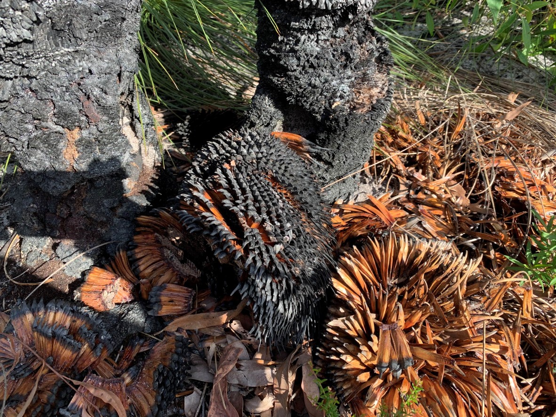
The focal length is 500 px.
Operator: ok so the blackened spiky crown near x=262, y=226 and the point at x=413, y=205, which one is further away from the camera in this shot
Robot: point at x=413, y=205
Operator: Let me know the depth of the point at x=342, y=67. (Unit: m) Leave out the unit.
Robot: 0.808
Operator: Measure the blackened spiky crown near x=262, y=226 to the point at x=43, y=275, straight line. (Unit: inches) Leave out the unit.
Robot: 14.5
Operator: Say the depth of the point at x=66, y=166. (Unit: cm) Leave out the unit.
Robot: 71.3
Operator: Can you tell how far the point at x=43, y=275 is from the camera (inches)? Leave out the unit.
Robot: 30.9
